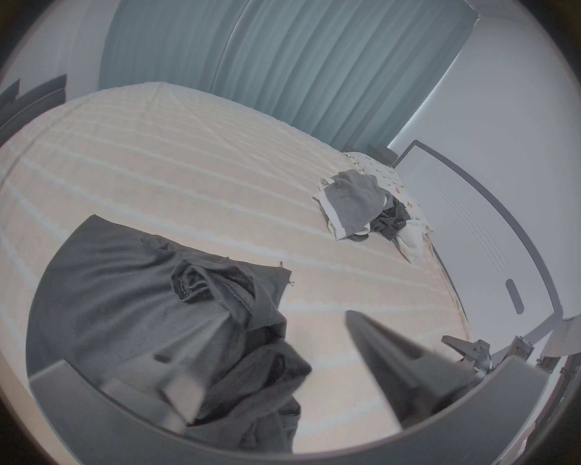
closer one? the surface at (292, 324) / the surface at (408, 157)
=> surface at (292, 324)
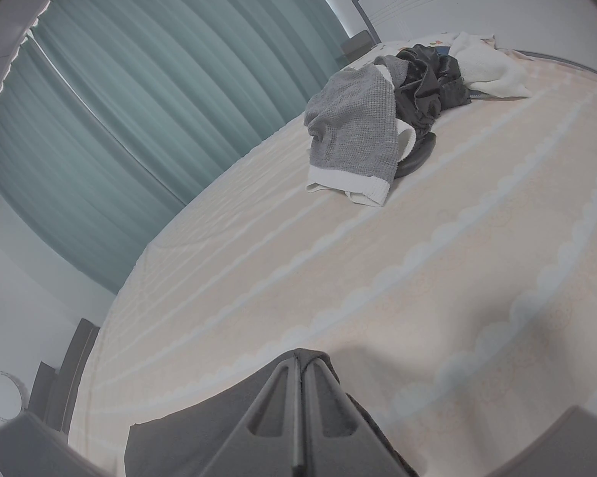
closer one? the surface at (305, 334) / the surface at (127, 275)
=> surface at (305, 334)
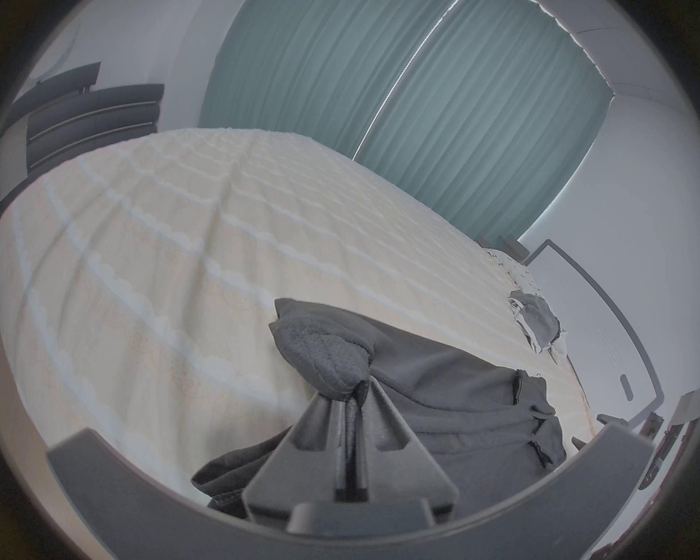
closer one? the surface at (425, 336) / the surface at (517, 269)
=> surface at (425, 336)
